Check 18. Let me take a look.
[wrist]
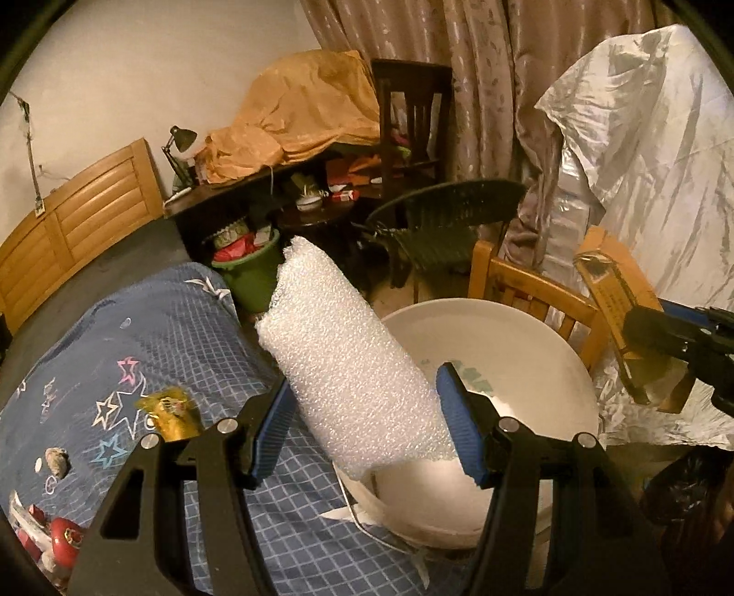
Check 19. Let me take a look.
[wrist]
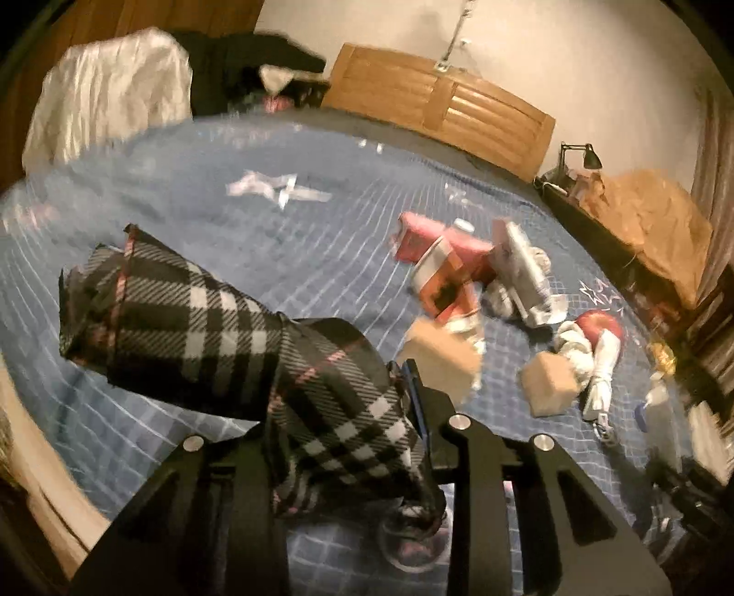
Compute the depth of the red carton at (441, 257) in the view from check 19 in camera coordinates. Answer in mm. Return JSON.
{"value_mm": 222}
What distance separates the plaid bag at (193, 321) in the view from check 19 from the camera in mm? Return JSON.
{"value_mm": 54}
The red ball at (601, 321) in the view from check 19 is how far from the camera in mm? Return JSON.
{"value_mm": 238}
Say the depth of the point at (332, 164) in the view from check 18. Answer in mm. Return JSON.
{"value_mm": 1170}
